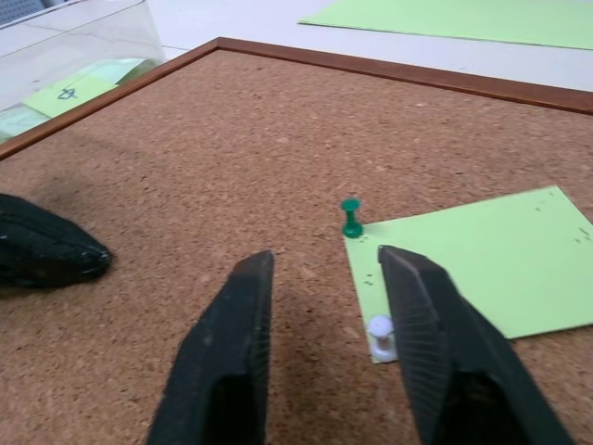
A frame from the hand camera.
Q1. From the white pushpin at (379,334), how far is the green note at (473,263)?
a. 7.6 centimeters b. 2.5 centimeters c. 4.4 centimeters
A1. c.

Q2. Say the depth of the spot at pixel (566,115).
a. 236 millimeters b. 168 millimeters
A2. b.

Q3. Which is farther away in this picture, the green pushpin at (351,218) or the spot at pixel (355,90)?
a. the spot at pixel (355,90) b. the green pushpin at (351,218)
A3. a.

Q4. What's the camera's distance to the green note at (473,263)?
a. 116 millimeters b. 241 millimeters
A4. a.

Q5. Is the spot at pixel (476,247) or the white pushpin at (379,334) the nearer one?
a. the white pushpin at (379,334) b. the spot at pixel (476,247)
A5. a.

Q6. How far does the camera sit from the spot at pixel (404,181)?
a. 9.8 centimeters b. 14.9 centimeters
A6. b.

